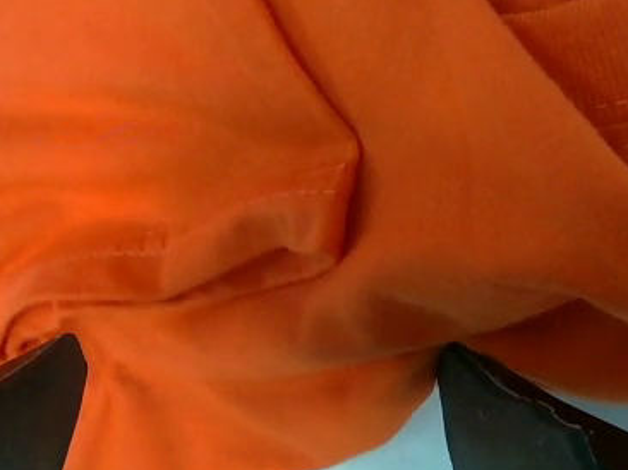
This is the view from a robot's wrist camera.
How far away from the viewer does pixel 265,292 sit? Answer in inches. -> 6.1
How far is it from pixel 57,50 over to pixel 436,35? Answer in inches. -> 4.0
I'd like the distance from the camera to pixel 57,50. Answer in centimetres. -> 17.2
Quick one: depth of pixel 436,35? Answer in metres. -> 0.121
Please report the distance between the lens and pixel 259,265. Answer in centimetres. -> 15.4
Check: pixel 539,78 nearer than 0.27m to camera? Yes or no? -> Yes.
